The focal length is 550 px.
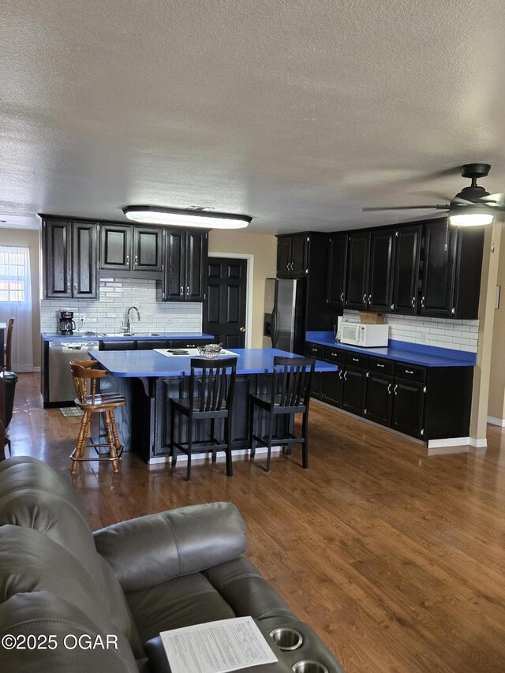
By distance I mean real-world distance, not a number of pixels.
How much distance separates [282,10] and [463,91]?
3.09 feet

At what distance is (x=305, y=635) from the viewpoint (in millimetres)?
1792

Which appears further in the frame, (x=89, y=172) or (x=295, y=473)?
(x=295, y=473)

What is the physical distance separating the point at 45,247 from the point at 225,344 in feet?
9.87

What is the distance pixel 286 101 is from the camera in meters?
2.34

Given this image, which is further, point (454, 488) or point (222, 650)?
point (454, 488)

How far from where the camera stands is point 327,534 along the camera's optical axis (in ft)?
11.7

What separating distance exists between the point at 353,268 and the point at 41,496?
6.06 metres

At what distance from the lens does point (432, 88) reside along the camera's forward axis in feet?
7.07

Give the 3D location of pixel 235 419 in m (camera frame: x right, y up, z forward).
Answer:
(-0.16, -0.78, 5.18)

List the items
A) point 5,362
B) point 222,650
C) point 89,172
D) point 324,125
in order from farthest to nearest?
point 5,362 → point 89,172 → point 324,125 → point 222,650

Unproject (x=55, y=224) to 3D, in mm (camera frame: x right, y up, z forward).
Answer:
(-2445, 1392, 6793)

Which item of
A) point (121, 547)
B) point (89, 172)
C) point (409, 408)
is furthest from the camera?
point (409, 408)

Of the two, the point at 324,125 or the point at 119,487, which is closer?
the point at 324,125

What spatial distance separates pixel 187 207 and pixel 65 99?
3170mm

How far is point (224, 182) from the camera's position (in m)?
4.21

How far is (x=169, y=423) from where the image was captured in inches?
193

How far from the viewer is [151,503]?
13.1 feet

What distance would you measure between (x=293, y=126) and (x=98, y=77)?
38.4 inches

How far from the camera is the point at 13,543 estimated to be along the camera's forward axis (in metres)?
1.30

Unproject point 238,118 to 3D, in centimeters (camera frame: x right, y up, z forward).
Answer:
(-7, 104, 260)

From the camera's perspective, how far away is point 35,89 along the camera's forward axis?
231 centimetres

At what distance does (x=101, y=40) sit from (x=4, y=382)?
2915 millimetres
